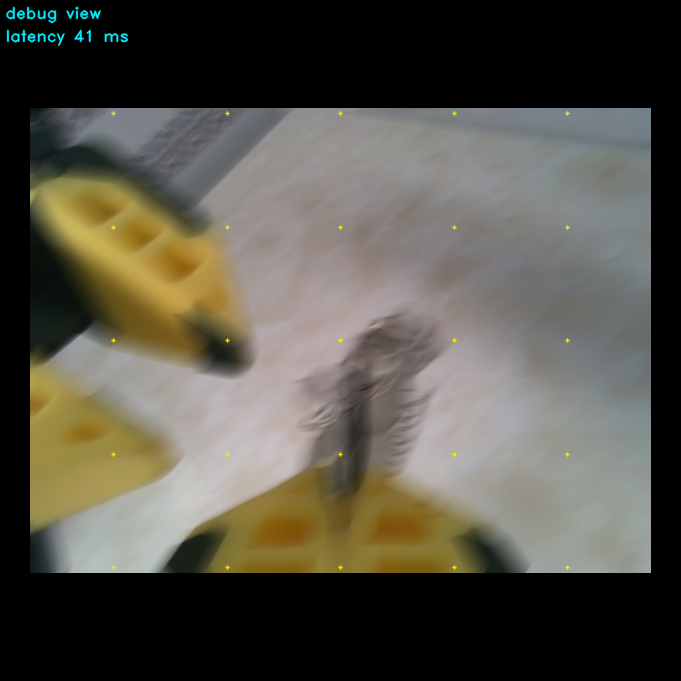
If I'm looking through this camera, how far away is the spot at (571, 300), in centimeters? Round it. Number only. 33
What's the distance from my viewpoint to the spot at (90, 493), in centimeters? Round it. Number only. 7
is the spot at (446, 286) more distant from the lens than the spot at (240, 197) no
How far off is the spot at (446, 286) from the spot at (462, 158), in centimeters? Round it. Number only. 19
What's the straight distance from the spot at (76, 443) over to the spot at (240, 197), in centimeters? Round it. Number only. 62
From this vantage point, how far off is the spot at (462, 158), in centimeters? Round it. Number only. 47
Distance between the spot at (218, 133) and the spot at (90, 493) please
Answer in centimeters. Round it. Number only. 76
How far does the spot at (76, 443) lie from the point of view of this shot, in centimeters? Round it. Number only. 7
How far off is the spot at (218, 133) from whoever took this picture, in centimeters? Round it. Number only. 69
